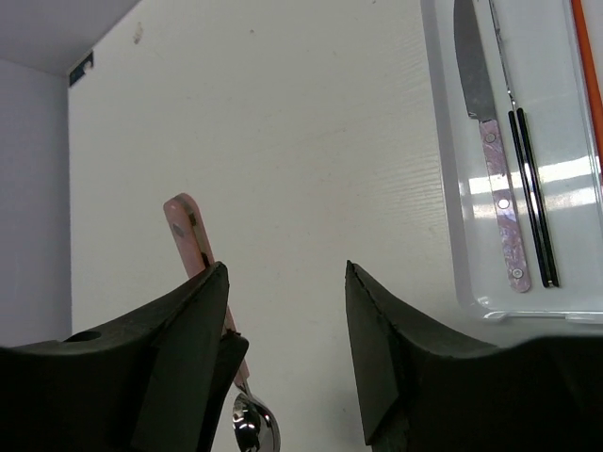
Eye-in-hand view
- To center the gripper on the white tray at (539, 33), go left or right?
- right
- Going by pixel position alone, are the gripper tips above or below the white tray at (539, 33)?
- below
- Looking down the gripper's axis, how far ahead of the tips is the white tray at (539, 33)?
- 17.1 centimeters
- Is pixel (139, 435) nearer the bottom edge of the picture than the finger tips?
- yes
